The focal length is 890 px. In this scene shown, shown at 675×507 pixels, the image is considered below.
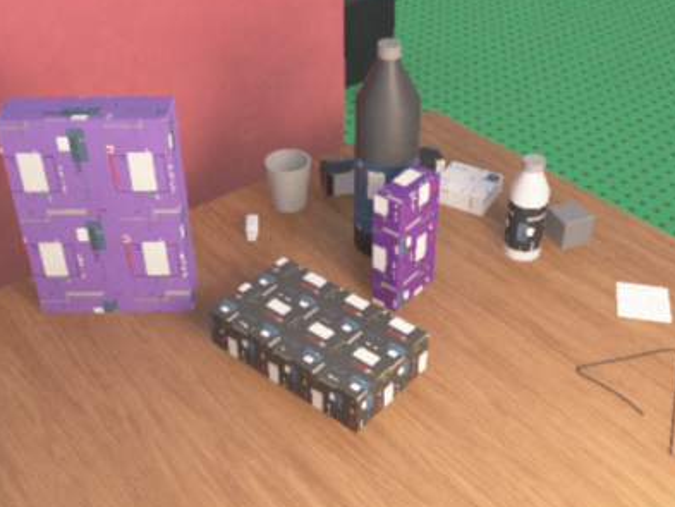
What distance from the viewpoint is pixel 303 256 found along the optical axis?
50.43 inches

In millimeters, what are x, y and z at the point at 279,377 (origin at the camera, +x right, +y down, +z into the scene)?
(-70, 148, 1071)

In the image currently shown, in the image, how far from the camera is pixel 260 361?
42.65 inches

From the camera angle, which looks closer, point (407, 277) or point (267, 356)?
point (267, 356)

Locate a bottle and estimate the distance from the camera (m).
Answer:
[526, 210], 1.219 m

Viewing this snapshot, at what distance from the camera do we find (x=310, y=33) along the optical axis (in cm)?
171.8

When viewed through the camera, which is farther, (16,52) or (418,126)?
(16,52)

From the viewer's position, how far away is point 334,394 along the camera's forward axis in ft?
3.315

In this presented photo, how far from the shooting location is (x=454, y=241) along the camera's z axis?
1308 mm

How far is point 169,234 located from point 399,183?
0.294 m

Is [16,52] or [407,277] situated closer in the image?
[407,277]

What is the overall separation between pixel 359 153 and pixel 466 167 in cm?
27.9

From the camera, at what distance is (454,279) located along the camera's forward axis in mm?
1238

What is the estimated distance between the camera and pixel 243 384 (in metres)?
1.082

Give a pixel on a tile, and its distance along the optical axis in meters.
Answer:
(643, 301), 1.193 meters

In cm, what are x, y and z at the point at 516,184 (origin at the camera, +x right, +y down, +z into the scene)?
(24.4, -9.4, 121.7)

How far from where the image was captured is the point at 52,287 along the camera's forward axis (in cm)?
116.2

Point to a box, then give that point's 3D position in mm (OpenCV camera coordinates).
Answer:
(320,342), at (-20, 105, 1056)

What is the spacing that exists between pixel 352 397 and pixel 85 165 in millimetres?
414

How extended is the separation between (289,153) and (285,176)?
0.210 ft
